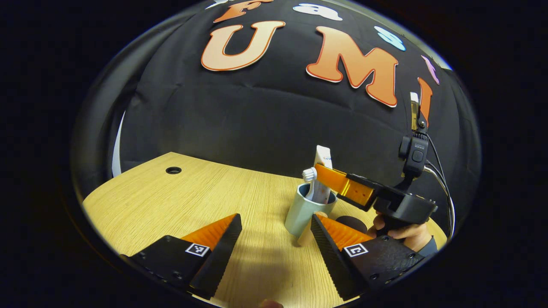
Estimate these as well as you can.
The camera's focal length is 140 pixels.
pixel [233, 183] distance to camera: 44 centimetres
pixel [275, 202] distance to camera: 38 centimetres
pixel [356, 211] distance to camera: 37 centimetres
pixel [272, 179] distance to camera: 51 centimetres
